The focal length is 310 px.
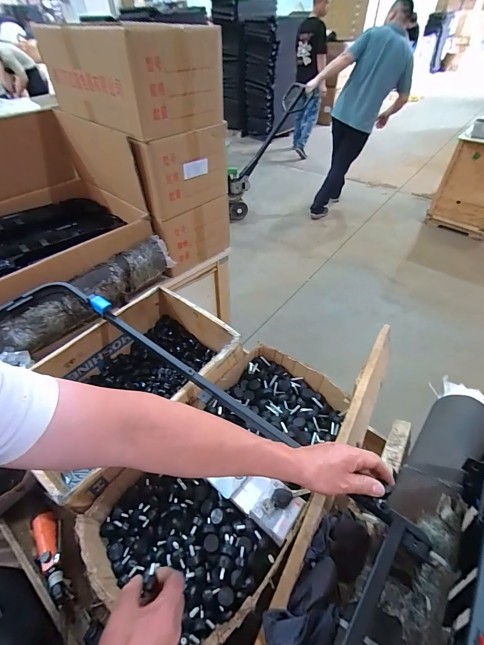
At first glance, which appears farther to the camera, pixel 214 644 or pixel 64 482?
pixel 64 482

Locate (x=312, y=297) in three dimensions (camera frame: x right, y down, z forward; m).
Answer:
(0.524, -0.186, 2.314)

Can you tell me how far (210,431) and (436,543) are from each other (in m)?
0.414

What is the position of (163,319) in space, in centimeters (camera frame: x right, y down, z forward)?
(-25.8, -1.0, 103.3)

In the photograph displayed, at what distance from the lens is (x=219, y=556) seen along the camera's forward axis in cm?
57.5

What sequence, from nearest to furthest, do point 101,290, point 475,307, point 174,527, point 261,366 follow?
point 174,527, point 261,366, point 101,290, point 475,307

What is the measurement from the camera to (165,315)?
3.388 ft

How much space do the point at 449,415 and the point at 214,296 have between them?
111.7 cm

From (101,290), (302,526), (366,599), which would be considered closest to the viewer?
(366,599)

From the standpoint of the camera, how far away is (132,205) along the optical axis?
1.194m

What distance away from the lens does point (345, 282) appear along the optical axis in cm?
235.8

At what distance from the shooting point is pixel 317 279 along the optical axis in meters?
2.390

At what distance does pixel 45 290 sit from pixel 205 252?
66.1 centimetres

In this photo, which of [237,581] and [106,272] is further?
[106,272]

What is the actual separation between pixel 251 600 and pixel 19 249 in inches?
49.16

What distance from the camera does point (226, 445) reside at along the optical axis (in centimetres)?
43.0

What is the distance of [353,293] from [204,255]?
1365mm

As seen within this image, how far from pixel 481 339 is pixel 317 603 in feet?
6.570

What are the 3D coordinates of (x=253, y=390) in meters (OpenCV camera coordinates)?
(0.031, 0.183, 0.836)

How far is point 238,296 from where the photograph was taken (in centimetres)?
221.6

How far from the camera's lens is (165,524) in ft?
2.067

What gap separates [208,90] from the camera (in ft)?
3.377
